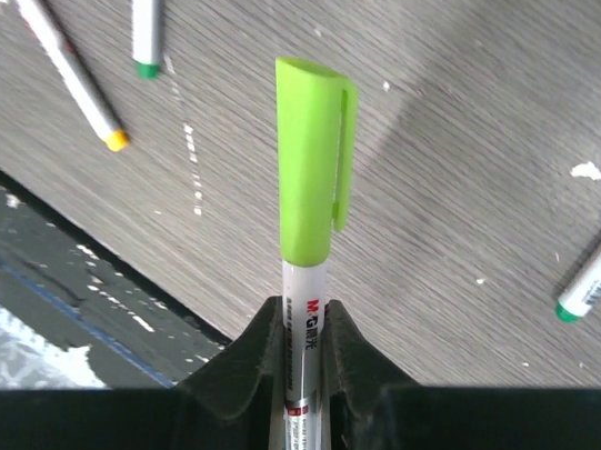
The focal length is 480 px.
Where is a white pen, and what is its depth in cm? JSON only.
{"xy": [34, 12], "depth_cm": 22.0}
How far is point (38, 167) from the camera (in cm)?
27.8
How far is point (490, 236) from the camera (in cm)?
20.5
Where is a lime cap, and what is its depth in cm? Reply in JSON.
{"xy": [316, 93], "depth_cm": 8.4}
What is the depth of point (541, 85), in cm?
17.3
